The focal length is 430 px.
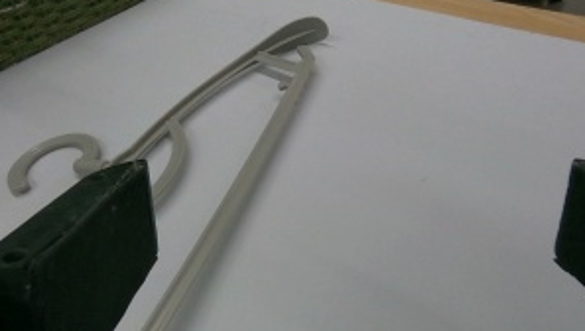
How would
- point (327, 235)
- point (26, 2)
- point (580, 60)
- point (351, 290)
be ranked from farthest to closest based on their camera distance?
point (26, 2)
point (580, 60)
point (327, 235)
point (351, 290)

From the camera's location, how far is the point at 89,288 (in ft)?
0.23

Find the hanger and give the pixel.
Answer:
[241,188]

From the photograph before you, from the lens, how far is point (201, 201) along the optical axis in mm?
283

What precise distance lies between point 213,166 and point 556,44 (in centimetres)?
31.4

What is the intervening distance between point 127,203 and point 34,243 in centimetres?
1.9

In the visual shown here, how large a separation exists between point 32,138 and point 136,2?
24.4 cm

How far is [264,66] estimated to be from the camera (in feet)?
1.27

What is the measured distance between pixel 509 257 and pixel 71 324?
0.22m

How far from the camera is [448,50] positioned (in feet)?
1.23

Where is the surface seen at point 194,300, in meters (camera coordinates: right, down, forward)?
(-0.052, 0.071, 0.234)

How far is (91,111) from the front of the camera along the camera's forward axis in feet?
1.22

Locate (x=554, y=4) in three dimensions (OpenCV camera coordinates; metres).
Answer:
(1.009, -0.618, 1.560)

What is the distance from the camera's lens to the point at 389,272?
23.0 centimetres

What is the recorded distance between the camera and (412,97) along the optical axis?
334 millimetres

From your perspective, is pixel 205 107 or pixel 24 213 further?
pixel 205 107

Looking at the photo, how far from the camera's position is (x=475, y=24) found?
1.321 feet

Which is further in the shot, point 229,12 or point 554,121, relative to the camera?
point 229,12
